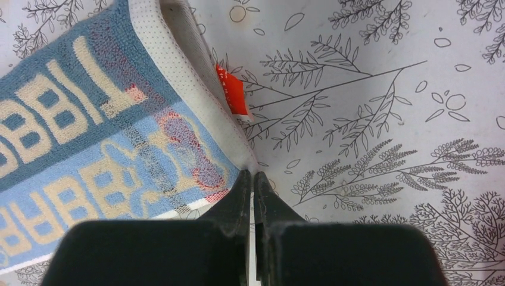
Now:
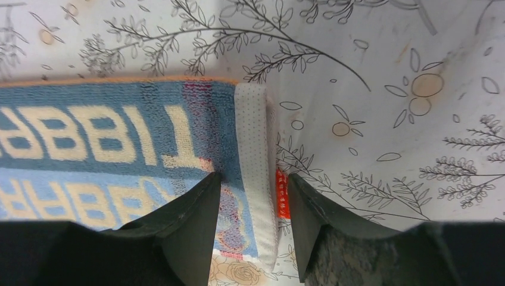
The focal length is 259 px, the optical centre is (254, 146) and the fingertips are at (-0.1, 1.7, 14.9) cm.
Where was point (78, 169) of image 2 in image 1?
[49, 164]
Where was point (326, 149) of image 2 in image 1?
[235, 42]
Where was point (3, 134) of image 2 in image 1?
out of view
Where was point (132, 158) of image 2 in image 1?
[85, 124]
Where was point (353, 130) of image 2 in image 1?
[248, 9]
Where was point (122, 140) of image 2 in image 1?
[70, 109]
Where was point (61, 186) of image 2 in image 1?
[40, 194]
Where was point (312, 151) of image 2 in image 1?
[224, 50]
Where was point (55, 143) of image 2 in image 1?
[23, 144]
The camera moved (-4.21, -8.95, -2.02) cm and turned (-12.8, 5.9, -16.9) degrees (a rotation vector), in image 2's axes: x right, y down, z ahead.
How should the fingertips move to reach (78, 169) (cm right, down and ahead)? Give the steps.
Match in image 1: (49, 164)
Lens distortion: small
Corrected for the turn = (49, 164) rotated by (12.8, -5.9, 16.9) degrees = (6, 32)
Shift in y = 32 − 169 = -137 px
Pixels from centre = 32 − 146 = -114 px
Depth = (focal length × move down − pixels from centre × move ahead) ÷ shift = (259 × (-8.95) − (-114) × (-2.02)) ÷ (-137) = (-2318.05 − 230.28) ÷ (-137) = -2548.33 ÷ (-137) = 18.6 cm
Right of the camera ≈ -12.8 cm
Down from the camera ≈ 1.7 cm
From the fingertips = (right, down, depth) − fingertips = (-12.8, 1.7, 18.6) − (-0.1, 1.7, 14.9) = (-12.7, 0.0, 3.7) cm
Between the fingers? no
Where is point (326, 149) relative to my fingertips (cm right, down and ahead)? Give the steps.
Match in image 1: (235, 42)
Lens distortion: small
Corrected for the turn = (235, 42) rotated by (12.8, -5.9, 16.9) degrees = (249, -39)
Shift in y = -39 − 149 = -188 px
Pixels from centre = -39 − 146 = -185 px
Depth = (focal length × move down − pixels from centre × move ahead) ÷ shift = (259 × (-8.95) − (-185) × (-2.02)) ÷ (-188) = (-2318.05 − 373.7) ÷ (-188) = -2691.75 ÷ (-188) = 14.3 cm
Right of the camera = (x − centre x) × depth ÷ focal length = (326 − 254) × 14.3 ÷ 259 = 4.0 cm
Down from the camera = (y − centre y) × depth ÷ focal length = (149 − 146) × 14.3 ÷ 259 = 0.2 cm
From the fingertips = (right, down, depth) − fingertips = (4.0, 0.2, 14.3) − (-0.1, 1.7, 14.9) = (4.1, -1.5, -0.6) cm
Between the fingers? maybe
